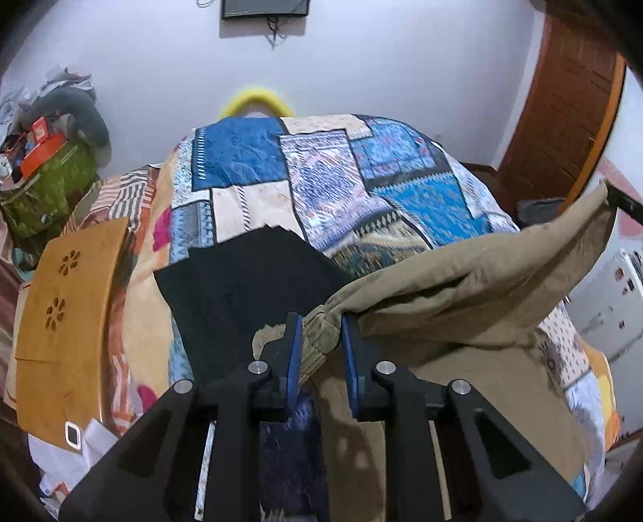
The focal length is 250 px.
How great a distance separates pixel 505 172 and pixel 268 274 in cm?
237.4

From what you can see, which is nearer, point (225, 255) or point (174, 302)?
point (174, 302)

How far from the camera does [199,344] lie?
10.95 inches

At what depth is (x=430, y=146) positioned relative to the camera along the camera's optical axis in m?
0.542

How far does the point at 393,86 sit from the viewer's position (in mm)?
1160

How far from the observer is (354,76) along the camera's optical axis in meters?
1.076

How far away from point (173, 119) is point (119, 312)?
1.110 m

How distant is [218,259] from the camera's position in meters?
0.368

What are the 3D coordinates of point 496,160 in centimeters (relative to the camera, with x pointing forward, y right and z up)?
(179.2, 165.3, 93.6)

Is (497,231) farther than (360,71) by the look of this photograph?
No

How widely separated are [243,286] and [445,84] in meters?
1.732

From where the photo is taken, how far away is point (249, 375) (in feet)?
0.229

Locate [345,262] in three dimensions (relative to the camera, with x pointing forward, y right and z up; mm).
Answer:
(375, 34, -5)

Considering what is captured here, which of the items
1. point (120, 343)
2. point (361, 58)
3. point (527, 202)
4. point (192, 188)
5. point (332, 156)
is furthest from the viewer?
point (527, 202)

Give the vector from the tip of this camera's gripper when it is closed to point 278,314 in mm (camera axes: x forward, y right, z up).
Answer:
(194, -60, -40)

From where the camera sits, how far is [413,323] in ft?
0.415

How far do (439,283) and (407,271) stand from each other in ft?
0.059

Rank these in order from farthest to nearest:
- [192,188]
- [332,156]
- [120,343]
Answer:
[332,156] > [192,188] > [120,343]

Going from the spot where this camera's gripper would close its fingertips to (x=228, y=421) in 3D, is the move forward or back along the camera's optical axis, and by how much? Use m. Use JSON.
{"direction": "back", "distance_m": 0.080}

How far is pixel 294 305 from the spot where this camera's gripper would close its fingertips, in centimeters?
20.7

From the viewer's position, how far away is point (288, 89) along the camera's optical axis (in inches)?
41.52

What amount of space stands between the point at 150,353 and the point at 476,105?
2197 millimetres

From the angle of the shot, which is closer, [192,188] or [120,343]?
[120,343]

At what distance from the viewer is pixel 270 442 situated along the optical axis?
19.3 cm

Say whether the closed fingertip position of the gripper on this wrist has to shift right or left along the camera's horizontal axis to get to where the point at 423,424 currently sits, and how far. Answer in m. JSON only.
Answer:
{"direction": "right", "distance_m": 0.026}

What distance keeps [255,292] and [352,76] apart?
4.253ft

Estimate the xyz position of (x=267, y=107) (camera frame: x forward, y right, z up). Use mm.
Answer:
(1102, -295, 795)
